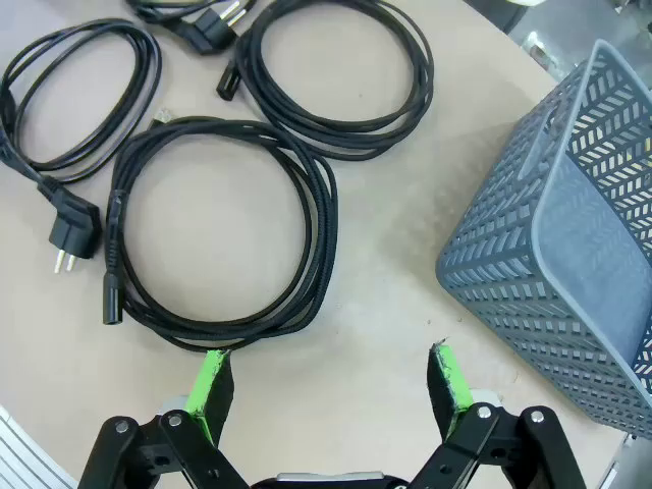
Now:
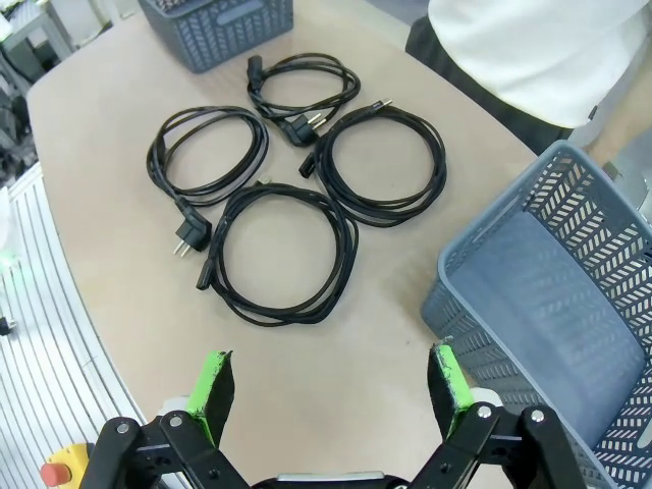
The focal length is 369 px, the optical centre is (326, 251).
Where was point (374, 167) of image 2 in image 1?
[328, 71]
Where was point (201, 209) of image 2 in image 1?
[77, 186]
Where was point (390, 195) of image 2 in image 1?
[361, 111]
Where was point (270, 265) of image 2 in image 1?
[204, 252]
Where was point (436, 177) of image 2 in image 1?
[422, 79]
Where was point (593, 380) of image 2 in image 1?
[619, 314]
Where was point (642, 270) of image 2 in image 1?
out of view
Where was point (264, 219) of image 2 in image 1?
[177, 179]
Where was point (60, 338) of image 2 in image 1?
out of view
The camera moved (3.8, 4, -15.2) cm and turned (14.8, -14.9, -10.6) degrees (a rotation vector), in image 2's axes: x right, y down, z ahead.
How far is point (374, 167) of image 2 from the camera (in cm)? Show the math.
Same point in image 1: (328, 71)
Lens distortion: too large to triangulate
Depth by eye ≈ 44.8 cm
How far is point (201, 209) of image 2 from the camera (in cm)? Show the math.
Same point in image 1: (77, 186)
Lens distortion: too large to triangulate
Depth by eye ≈ 43.4 cm
